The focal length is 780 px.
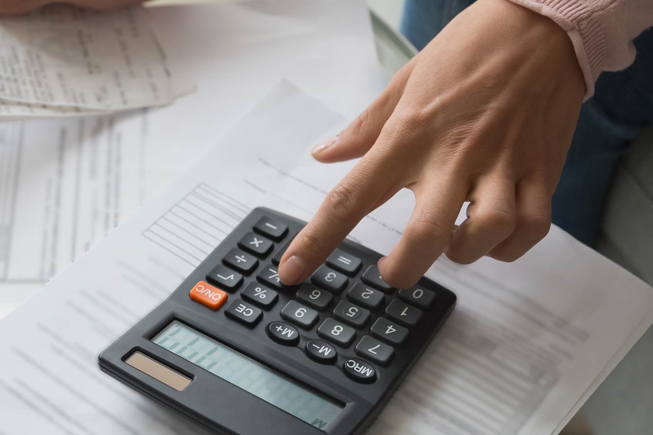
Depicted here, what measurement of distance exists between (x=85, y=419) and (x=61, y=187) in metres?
0.17

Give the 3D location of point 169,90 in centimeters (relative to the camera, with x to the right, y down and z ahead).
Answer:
(-11, -9, 54)

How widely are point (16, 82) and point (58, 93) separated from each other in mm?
28

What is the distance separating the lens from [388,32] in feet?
1.97

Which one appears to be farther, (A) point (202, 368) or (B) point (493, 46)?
(B) point (493, 46)

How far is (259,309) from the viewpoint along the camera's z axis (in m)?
0.39

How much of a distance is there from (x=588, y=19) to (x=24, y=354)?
13.6 inches

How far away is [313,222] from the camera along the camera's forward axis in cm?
40

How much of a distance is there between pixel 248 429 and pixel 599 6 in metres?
0.29

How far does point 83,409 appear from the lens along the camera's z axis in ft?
1.20

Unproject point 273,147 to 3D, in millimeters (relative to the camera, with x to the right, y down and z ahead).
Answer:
(-33, -44, 491)

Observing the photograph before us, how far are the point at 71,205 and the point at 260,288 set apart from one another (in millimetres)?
144

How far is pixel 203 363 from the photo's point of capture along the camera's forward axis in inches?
14.6

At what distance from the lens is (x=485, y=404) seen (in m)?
0.39

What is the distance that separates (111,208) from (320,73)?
182 millimetres

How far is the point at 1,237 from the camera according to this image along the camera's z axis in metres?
0.45

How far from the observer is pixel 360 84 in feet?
1.79

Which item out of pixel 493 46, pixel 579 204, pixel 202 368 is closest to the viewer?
pixel 202 368

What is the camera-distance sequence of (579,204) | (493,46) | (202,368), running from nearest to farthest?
(202,368)
(493,46)
(579,204)

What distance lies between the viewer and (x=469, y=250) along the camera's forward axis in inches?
15.9

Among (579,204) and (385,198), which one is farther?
(579,204)

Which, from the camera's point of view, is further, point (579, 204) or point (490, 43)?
point (579, 204)

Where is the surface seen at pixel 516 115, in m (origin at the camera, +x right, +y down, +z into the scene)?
(0.10, -0.05, 0.43)
